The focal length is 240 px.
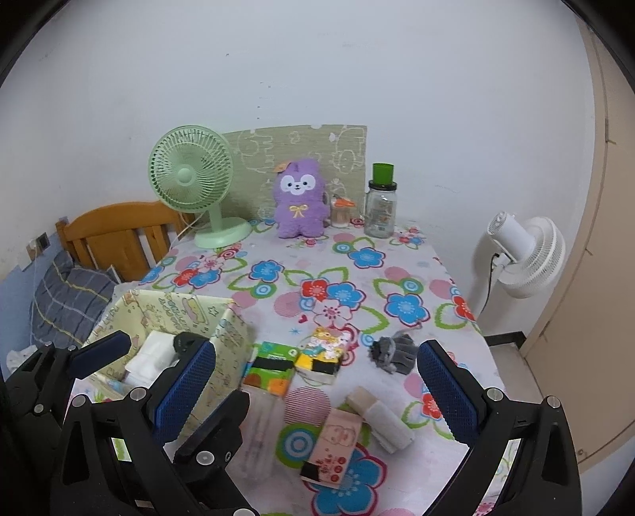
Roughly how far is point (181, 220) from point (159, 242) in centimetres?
16.7

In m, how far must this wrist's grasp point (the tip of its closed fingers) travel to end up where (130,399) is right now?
0.097

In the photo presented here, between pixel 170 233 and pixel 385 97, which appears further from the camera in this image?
pixel 170 233

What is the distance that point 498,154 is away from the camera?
1.867ft

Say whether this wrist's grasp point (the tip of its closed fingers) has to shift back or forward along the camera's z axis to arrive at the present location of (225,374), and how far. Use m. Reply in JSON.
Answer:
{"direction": "forward", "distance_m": 0.114}

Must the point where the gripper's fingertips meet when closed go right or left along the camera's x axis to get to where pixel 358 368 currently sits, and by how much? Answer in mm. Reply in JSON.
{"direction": "right", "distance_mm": 57}

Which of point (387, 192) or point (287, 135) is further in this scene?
point (287, 135)

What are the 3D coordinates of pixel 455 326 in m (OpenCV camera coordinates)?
(0.237, 0.092, 0.356)

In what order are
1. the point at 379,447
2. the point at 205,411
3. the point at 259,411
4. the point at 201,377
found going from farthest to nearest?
the point at 259,411, the point at 379,447, the point at 205,411, the point at 201,377

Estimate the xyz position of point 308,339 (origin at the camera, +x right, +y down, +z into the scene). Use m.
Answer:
(-0.011, 0.102, 0.358)

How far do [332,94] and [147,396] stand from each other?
72.6 centimetres

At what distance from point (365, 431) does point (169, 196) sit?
0.607 m

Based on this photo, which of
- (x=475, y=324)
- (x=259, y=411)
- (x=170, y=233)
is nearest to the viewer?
(x=259, y=411)

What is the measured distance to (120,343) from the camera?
0.428 ft

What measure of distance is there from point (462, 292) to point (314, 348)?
0.839 m

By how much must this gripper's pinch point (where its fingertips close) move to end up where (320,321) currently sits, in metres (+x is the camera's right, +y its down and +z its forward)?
(0.007, 0.043, 0.258)

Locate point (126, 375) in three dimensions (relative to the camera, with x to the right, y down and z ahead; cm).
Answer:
(-29.1, 16.0, 26.8)

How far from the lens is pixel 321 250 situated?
578 mm

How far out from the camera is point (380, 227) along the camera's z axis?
23.90 inches

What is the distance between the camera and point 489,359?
0.949 feet

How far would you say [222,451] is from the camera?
0.239 ft

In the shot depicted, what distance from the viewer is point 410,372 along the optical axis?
0.973 ft

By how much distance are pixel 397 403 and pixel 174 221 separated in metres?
0.826

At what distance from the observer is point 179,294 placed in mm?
294

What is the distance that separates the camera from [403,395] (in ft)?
0.877

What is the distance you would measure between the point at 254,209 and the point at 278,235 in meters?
0.179

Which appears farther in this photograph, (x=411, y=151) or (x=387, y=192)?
(x=411, y=151)
